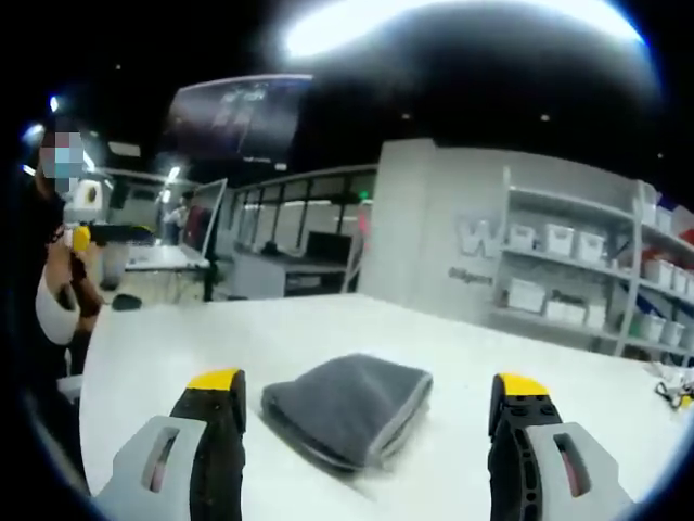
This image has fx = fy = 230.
* **depth order the spot at (x=491, y=234) vs the spot at (x=506, y=395) - farther:** the spot at (x=491, y=234)
* **depth order the spot at (x=352, y=90) vs the spot at (x=360, y=439) - farther:** the spot at (x=352, y=90)
* **depth order the spot at (x=256, y=282) vs the spot at (x=378, y=450) - farther:** the spot at (x=256, y=282)
* **Distance (the spot at (x=315, y=418), the spot at (x=256, y=282)):** 248.5 cm
* **3D distance between the spot at (x=352, y=90) and the spot at (x=491, y=234):** 238.6 cm
* **real distance the spot at (x=378, y=450) to the spot at (x=360, y=439):** 2.3 cm
* **camera-to-spot at (x=315, y=418) distance:** 20.8 cm
